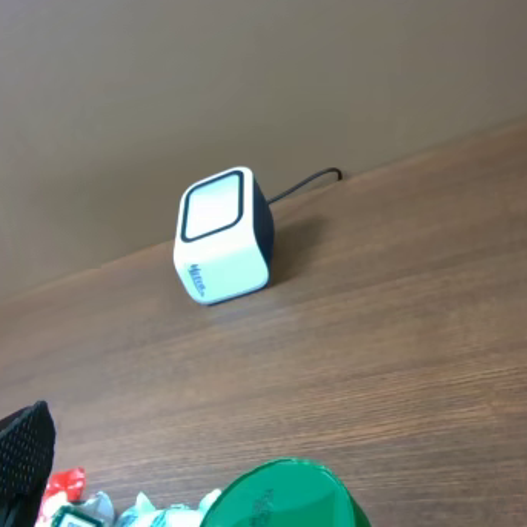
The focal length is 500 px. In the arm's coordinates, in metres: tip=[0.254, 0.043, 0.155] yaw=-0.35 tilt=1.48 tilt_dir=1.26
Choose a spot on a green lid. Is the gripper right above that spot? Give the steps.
Green lid: pixel (289, 495)
Going straight down, the gripper lands: below the picture
Error right in the picture ≈ -0.041 m
Error up in the picture ≈ 0.051 m
Picture right, in the arm's axes = (cos(yaw), sin(yaw)) = (cos(-0.35), sin(-0.35)) = (0.939, -0.343)
Picture up, in the arm's axes = (-sin(yaw), cos(yaw)) = (0.343, 0.939)
Move = error right × picture right + error up × picture up = -0.041 × (0.939, -0.343) + 0.051 × (0.343, 0.939) = (-0.021, 0.062) m
Goal = tip + move = (0.254, 0.043) + (-0.021, 0.062) = (0.233, 0.105) m
Length of the move = √((-0.021)² + 0.062²) = 0.065 m
Lined up (within 0.02 m)? 0.065 ≥ 0.02, so no
